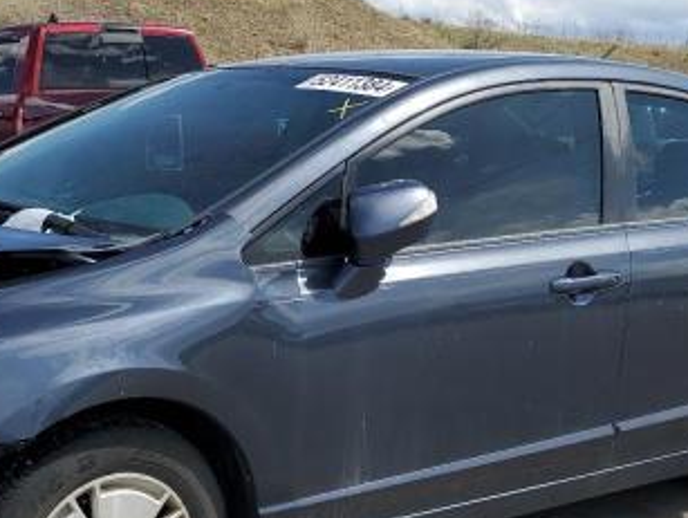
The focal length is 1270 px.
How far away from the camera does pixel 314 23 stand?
39.2m

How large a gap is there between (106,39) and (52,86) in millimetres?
790

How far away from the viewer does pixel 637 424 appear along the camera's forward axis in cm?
429

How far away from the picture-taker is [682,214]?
14.9 feet

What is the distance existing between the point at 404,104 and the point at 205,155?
0.60 m

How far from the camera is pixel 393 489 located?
358 centimetres

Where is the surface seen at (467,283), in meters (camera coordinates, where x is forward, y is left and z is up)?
(3.70, -0.35, -0.07)

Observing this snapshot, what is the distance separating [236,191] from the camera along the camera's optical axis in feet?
11.3

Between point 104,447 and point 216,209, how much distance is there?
0.75m

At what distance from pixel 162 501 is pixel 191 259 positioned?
0.62 metres

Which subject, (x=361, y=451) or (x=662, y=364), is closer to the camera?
(x=361, y=451)

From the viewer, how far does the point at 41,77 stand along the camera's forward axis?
11.3 metres

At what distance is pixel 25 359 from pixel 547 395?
1.77m

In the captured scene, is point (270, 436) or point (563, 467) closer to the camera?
point (270, 436)

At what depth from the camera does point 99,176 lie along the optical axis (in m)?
3.87

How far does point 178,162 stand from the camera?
377 cm

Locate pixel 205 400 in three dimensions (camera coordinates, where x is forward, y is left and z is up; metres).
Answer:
(3.12, 0.34, -0.35)

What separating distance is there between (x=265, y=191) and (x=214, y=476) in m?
0.77

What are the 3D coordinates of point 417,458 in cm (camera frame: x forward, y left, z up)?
(363, -21, -57)

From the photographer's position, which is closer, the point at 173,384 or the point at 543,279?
the point at 173,384

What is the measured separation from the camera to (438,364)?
3.62 m
